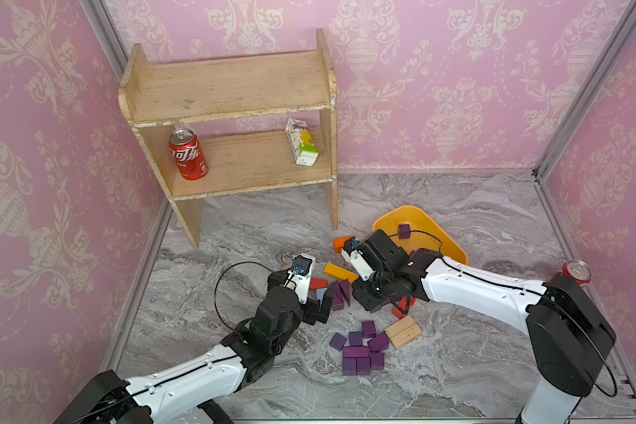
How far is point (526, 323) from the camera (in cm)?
47.1
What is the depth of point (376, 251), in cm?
70.2
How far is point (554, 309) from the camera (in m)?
0.469
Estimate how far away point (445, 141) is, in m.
1.170
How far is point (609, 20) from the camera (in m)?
0.886
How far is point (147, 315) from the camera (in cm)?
93.1
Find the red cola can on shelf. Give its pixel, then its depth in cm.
(185, 148), 84.0 cm
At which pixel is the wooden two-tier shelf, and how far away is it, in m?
(238, 162), 0.959 m
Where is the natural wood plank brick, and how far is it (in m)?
(401, 333), 0.883 m
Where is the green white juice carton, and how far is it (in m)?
(301, 141), 0.924 m
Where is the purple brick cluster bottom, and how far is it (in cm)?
(363, 355), 85.6 cm
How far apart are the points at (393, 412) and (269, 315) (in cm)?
37.7
